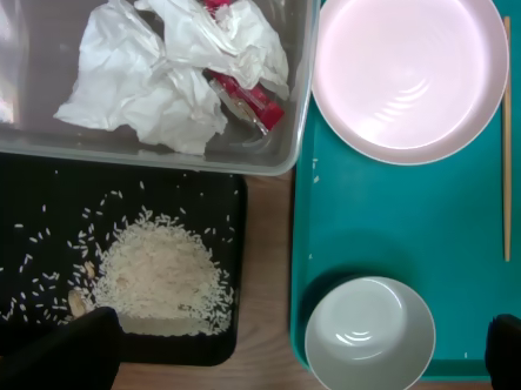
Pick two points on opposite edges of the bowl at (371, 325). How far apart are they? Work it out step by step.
Actual size ~ 12.4 cm
Edges: (305, 339), (434, 339)
Size in the image = 434 - 305 = 129 px
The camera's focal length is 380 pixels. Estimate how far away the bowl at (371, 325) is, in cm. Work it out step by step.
Distance from the camera = focal length * actual size / size in the image = 380 * 12.4 / 129 = 36.5 cm
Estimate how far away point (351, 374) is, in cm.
38.6
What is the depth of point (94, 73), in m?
0.336
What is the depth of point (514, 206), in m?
0.391
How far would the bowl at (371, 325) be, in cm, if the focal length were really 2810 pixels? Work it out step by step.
Distance from the camera = focal length * actual size / size in the image = 2810 * 12.4 / 129 = 270.1 cm
